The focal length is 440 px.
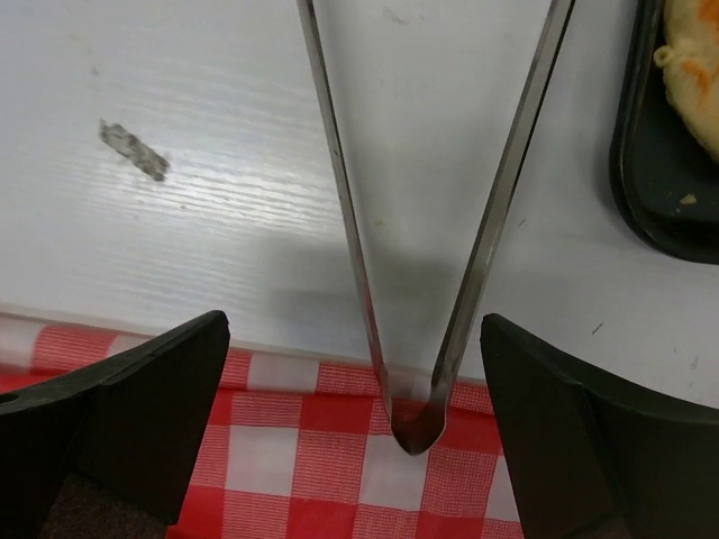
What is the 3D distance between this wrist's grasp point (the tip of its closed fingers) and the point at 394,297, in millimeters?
39

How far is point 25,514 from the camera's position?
2.65 inches

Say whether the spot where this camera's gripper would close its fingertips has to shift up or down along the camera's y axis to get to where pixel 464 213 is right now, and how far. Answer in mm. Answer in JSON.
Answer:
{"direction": "up", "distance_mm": 40}

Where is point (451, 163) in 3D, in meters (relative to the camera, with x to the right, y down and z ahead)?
(0.033, -0.041, 0.176)

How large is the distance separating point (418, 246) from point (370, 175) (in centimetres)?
3.5

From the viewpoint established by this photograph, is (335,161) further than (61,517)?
Yes

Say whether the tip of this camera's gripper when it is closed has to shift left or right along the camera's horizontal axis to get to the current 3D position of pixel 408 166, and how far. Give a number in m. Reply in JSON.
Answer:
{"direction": "right", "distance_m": 0.021}

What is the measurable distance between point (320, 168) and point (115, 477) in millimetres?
125

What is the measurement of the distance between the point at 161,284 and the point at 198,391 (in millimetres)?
74

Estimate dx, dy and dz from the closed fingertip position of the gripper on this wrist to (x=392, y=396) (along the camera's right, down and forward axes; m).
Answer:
(0.016, 0.036, 0.036)

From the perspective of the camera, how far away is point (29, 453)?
65 millimetres

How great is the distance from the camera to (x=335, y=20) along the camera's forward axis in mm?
168

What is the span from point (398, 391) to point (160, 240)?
0.383 feet

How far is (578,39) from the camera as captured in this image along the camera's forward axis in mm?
169

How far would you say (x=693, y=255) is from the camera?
162mm

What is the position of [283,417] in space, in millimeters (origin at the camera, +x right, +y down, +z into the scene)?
(-35, 62, 179)

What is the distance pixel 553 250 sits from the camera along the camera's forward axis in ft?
0.593

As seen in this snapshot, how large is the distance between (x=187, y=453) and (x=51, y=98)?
0.490 ft

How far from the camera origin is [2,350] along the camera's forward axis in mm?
173

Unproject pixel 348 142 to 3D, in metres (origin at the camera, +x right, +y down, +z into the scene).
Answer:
(-0.008, -0.049, 0.175)

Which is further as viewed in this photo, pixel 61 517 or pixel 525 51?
pixel 525 51

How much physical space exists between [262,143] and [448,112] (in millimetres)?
75

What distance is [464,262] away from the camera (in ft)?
0.596

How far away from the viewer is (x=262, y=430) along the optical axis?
7.08 inches
